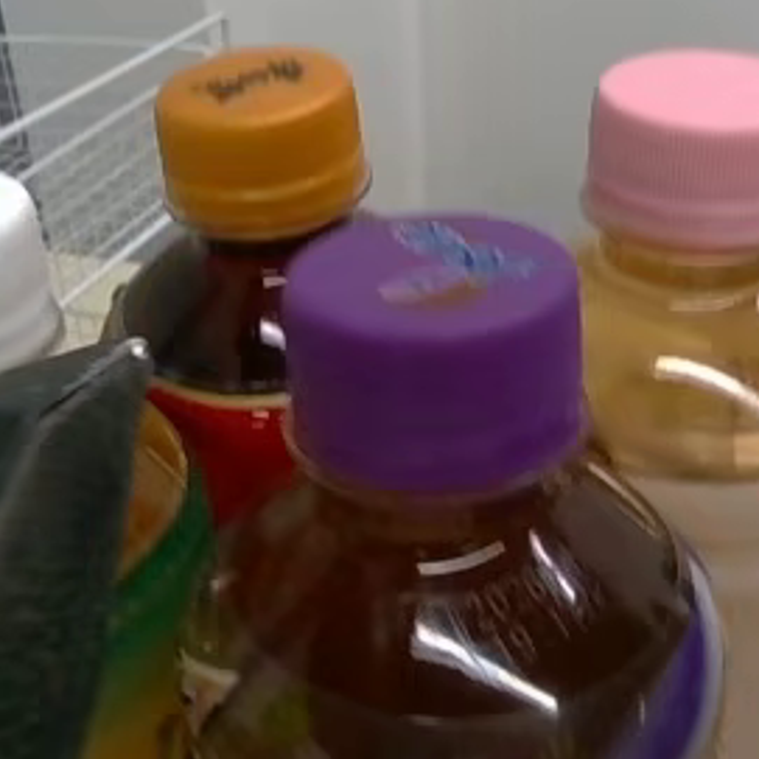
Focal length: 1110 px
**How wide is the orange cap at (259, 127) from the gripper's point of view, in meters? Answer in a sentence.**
The breadth of the orange cap at (259, 127) is about 0.030 m.

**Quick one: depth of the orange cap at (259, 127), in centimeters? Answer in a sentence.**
The depth of the orange cap at (259, 127) is 15.9 cm.

